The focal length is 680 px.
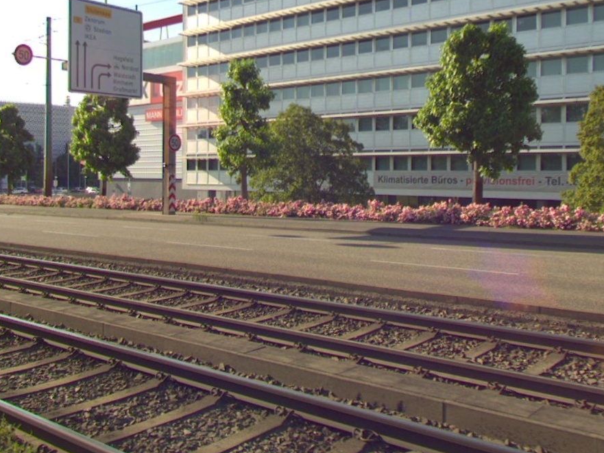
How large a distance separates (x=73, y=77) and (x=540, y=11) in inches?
1493

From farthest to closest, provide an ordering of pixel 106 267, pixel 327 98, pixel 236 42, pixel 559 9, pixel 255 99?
pixel 236 42 → pixel 327 98 → pixel 559 9 → pixel 255 99 → pixel 106 267

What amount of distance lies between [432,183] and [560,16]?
15620 mm

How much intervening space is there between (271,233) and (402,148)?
3867 cm

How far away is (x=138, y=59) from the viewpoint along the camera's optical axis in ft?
88.3

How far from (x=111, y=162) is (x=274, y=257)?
80.1 feet

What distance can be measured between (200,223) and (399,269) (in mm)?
14663

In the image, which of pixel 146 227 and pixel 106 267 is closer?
pixel 106 267

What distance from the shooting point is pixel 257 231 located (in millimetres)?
22187

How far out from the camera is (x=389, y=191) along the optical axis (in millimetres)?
59479

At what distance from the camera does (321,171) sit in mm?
50970

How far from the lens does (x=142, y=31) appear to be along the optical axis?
2703 cm

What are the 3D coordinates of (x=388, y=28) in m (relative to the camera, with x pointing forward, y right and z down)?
(58.25, 7.43, -16.59)

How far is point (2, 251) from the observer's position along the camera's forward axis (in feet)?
50.0

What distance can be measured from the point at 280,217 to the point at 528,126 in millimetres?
9984

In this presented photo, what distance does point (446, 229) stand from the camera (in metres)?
20.8

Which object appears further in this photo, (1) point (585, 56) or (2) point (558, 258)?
(1) point (585, 56)

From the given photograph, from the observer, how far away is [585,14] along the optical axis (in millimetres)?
48165

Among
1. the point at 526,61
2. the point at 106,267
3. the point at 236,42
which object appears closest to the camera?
the point at 106,267

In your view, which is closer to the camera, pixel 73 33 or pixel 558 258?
pixel 558 258

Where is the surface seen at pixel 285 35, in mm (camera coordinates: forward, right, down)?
(65870, -1632, -18204)

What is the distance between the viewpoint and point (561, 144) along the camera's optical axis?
50195mm

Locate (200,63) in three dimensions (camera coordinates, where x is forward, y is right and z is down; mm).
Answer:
(72431, -11016, -17136)
